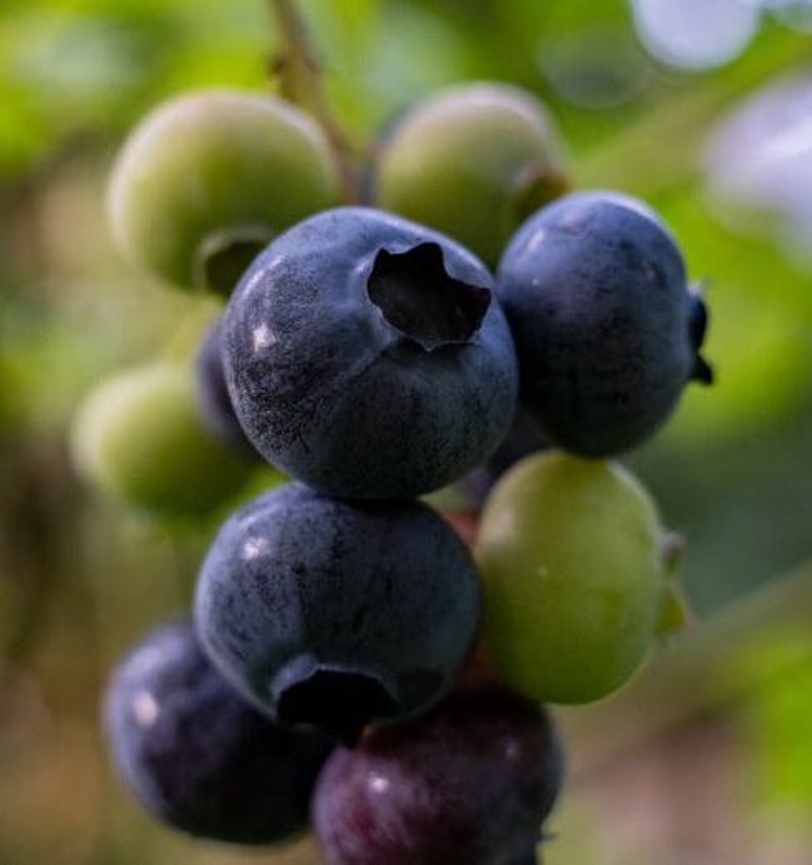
Input: How wide is the small green unripe fruit at (570,577), so I know how far to open the claw? (in cm)
Output: I'd estimate 1.4 cm.
Input: How wide is the ripe blue blueberry at (368,357), so I know how far to open the claw? (in cm)
Output: I'd estimate 1.5 cm.
Input: What is the longest dimension of the dark purple berry at (443,787)? (in cm)
Output: My estimate is 1.4 cm.
Input: The dark purple berry at (443,787) is how far from the camera? (in cm)
Output: Roughly 10.9 cm.
